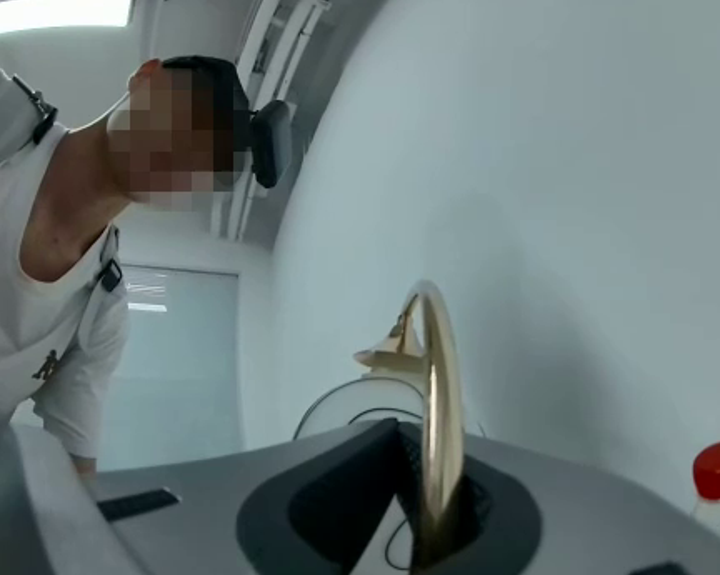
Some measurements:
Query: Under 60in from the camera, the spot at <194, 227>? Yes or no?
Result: no
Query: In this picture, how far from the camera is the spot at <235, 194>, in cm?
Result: 190cm
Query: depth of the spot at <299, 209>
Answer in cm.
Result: 160cm
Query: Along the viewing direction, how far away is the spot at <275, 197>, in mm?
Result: 2444mm
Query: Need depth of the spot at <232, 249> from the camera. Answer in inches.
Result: 90in
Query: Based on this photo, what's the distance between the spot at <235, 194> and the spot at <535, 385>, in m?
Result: 2.22m
